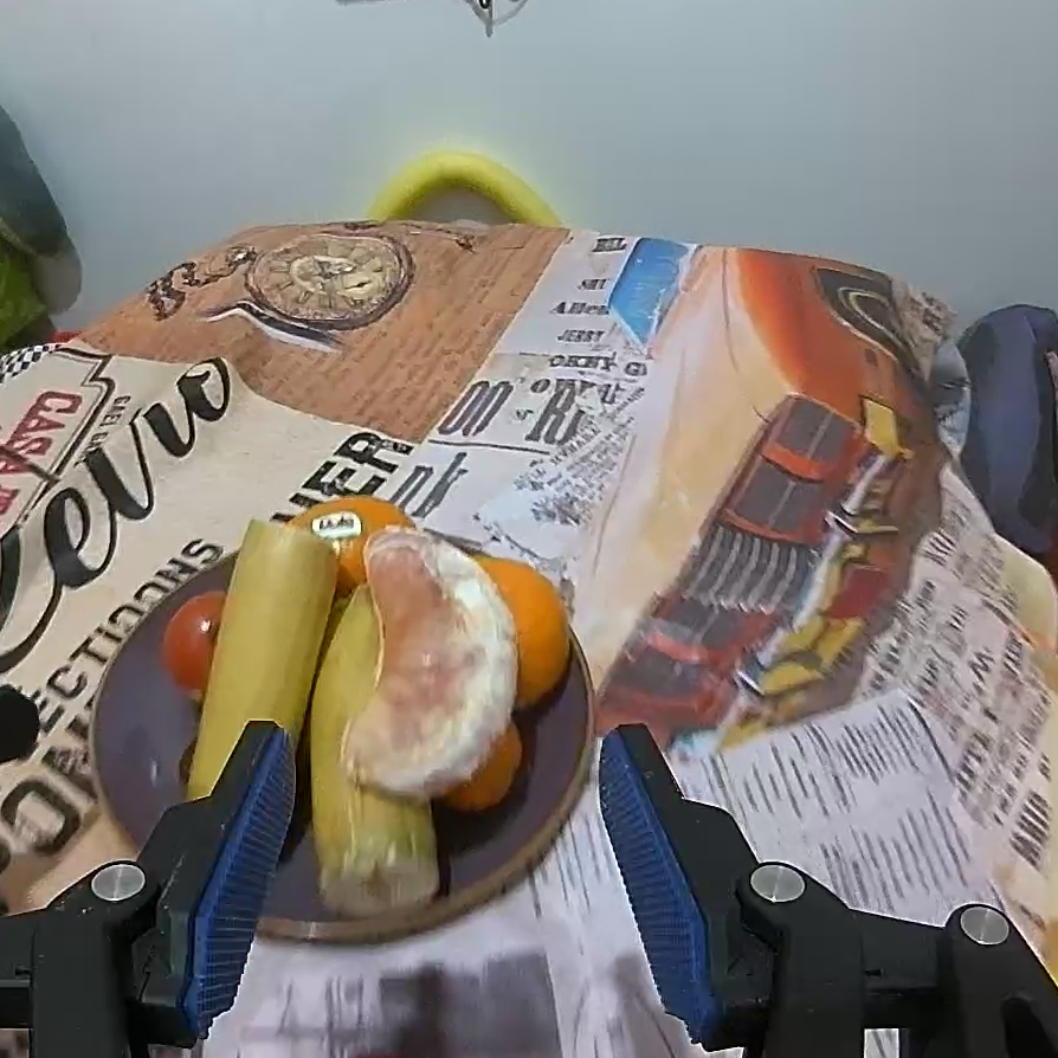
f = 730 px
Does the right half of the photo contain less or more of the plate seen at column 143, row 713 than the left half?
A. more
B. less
B
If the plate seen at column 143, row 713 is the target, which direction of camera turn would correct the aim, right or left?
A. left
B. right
A
